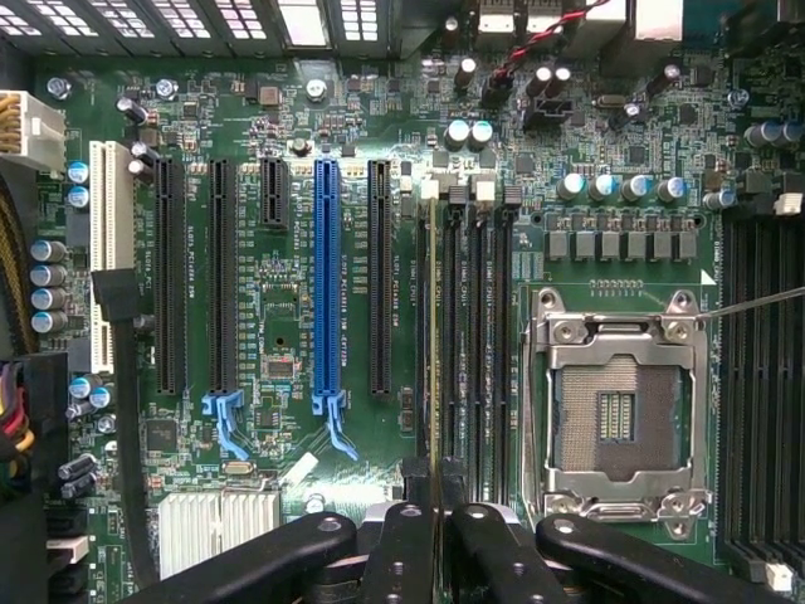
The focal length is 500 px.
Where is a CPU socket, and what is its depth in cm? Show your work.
Location: (621, 428)
Edge pixels: (530, 412), (706, 415)
Size in the image = sqrt((706 - 530)**2 + (415 - 412)**2) = 176 px
True size ~ 7.4 cm
Distance from the camera = focal length * true size / size in the image = 500 * 7.4 / 176 = 21.0 cm
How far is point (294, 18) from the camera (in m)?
0.17
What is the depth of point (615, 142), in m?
0.20
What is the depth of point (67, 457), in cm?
19.8
